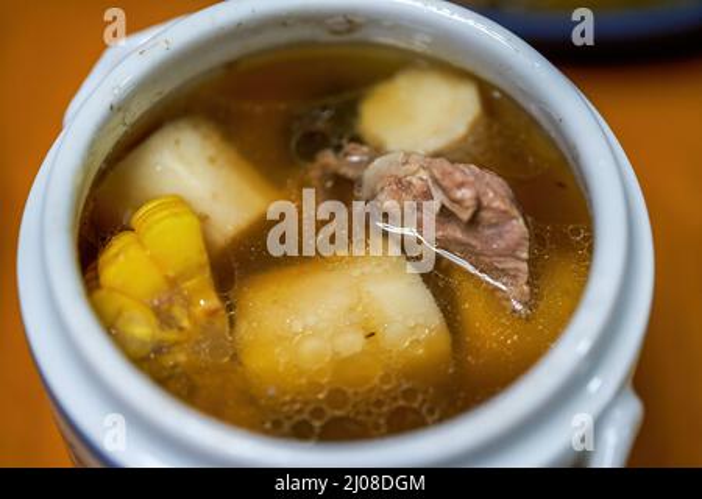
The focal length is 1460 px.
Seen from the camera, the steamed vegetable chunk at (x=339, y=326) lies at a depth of 32 centimetres.
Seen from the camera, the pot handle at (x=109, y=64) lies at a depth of 35 centimetres.
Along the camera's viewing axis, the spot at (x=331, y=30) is 36 centimetres out.
